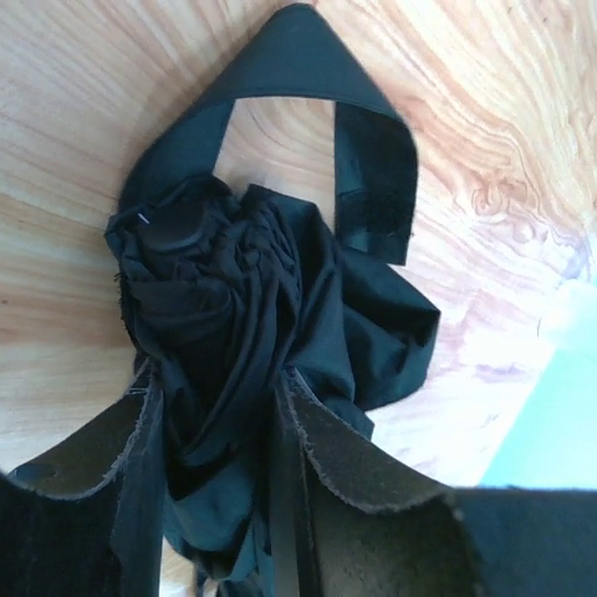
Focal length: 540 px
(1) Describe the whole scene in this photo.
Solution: A bunched-up dark cloth item lies on a surface with a light wood-grain pattern, with a flat band looping out from its top. Two dark gripper fingers reach in from the bottom edge on either side of the cloth. A pale turquoise area shows at the right.
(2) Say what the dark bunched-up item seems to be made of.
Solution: It seems to be made of thin woven fabric.
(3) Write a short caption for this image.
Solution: A robot gripper closes in on a crumpled dark cloth with a looped band.
(4) Question for the scene: gripper goes 0.04 m ahead in its facing direction — is the flat closure strap near (366, 149) still beyond it? Reply YES or NO.
Solution: YES
(5) Where's the flat closure strap near (366, 149) relative to the claw, left or right?
Solution: right
